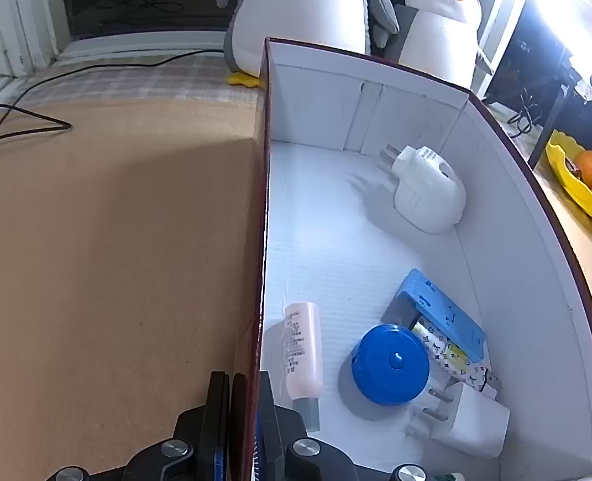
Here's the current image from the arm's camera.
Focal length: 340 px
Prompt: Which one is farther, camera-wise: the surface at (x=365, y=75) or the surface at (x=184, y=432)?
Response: The surface at (x=365, y=75) lies farther out.

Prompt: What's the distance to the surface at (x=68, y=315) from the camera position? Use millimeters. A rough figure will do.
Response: I'd say 176 mm.

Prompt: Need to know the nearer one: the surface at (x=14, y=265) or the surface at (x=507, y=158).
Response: Looks like the surface at (x=14, y=265).

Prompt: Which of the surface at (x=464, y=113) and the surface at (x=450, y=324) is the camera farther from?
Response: The surface at (x=464, y=113) is the more distant one.

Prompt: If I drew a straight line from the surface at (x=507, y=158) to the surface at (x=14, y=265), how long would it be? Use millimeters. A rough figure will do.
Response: Close to 377 mm.

